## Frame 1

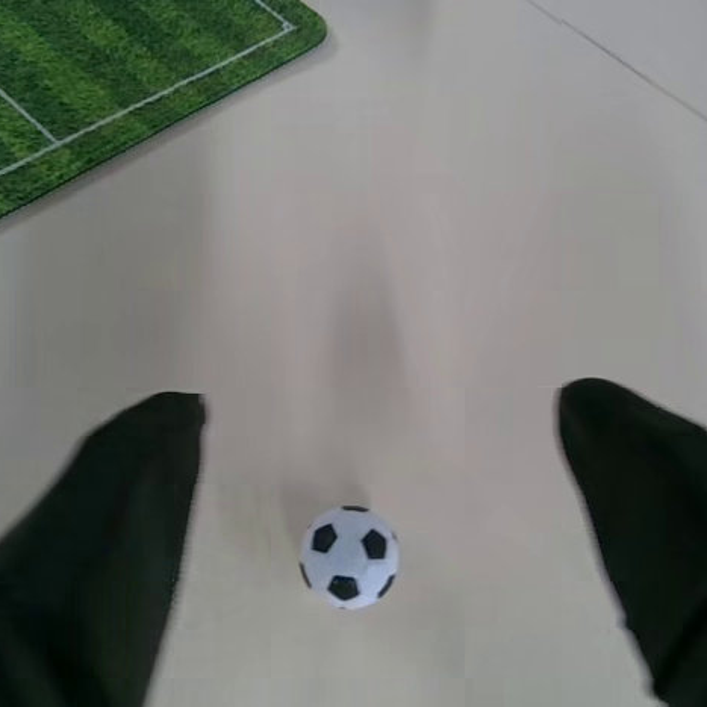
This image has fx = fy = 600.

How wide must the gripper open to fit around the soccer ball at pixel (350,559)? 2.3 cm
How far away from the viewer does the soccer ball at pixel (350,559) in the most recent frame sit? 13.6 cm
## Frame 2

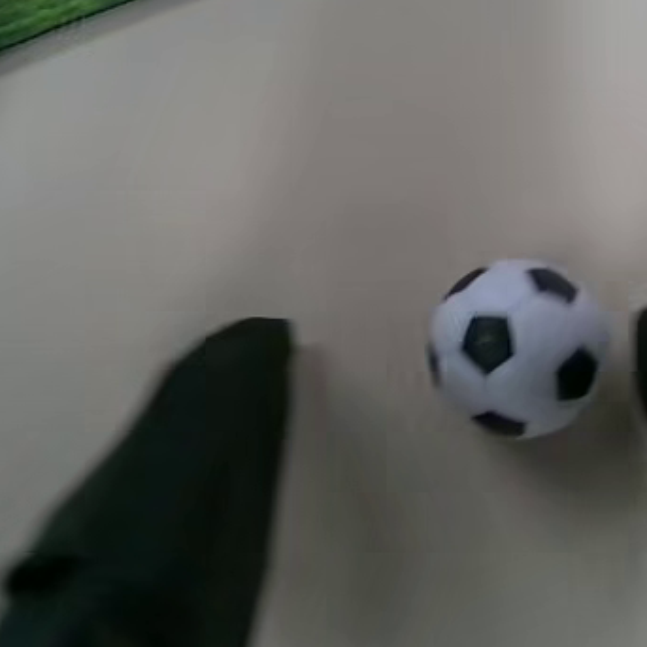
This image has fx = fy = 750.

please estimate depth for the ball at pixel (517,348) 9.3 cm
